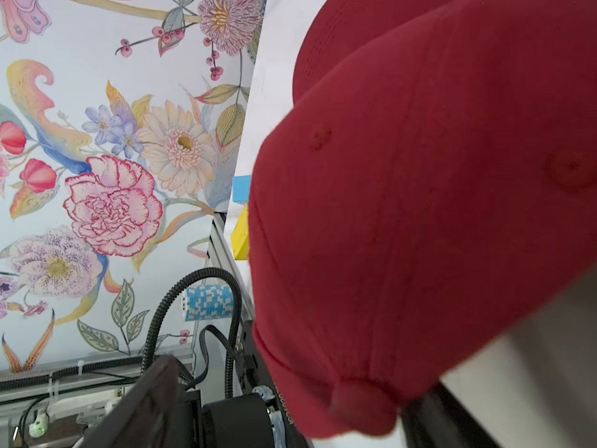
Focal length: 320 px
Tell me the sideways distance I'd have to cover to line up with the dark red cap.
A: left 5cm
B: right 5cm
B
Estimate depth: the dark red cap.
A: 7cm
B: 3cm
A
Identify whether the end effector should move up or down in the wrist image to point at the dark red cap.
A: down
B: up
B
